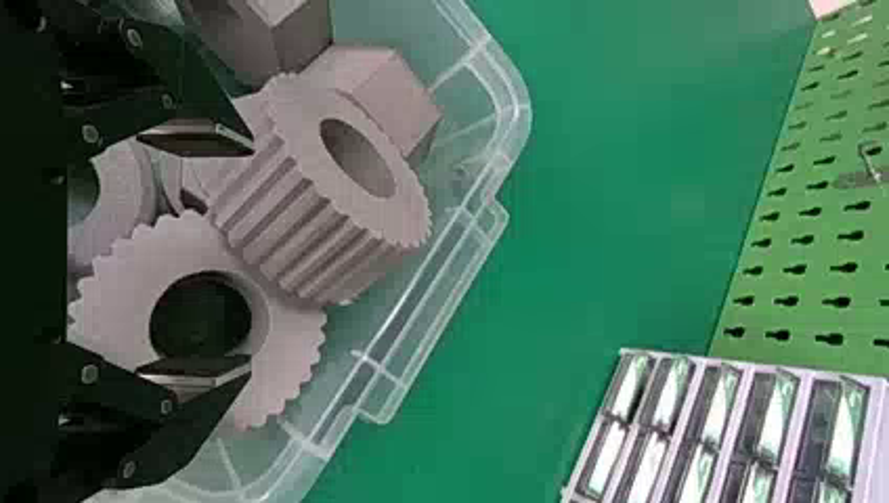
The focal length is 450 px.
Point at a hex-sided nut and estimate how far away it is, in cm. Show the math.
Pixel: (367, 72)
Opposite edges: (329, 49), (432, 131)
Apparent size = sqrt((432 - 329)^2 + (131 - 49)^2) = 132 px
Physical size ≈ 8.5 cm
Distance from the camera = focal length * physical size / apparent size = 450 * 8.5 / 132 = 29.0 cm
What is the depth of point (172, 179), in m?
0.247
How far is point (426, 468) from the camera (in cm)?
37.4
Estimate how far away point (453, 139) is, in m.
0.316
